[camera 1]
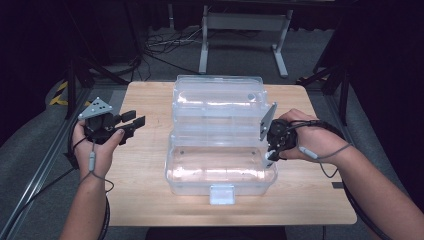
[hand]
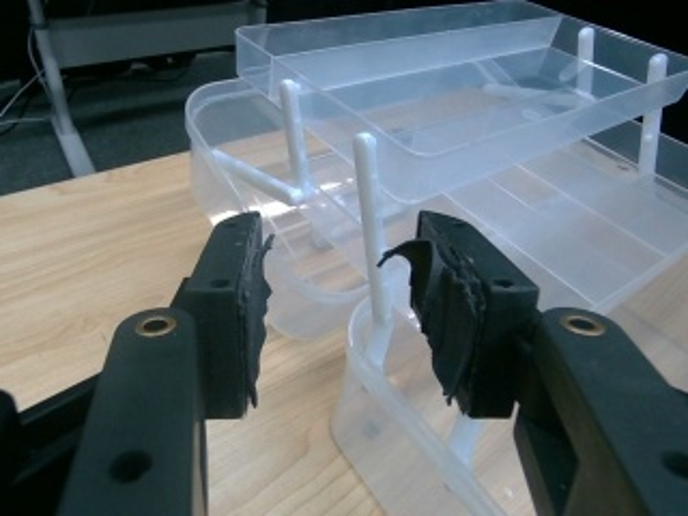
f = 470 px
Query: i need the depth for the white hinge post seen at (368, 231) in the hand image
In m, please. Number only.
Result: 0.213
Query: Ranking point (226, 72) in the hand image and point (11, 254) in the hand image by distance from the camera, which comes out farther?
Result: point (226, 72) in the hand image
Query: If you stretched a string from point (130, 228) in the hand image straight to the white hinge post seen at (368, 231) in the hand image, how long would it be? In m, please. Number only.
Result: 0.285
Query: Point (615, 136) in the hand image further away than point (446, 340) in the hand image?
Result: Yes.
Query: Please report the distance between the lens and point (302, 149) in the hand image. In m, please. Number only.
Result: 0.242
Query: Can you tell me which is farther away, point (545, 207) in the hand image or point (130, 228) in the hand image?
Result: point (130, 228) in the hand image
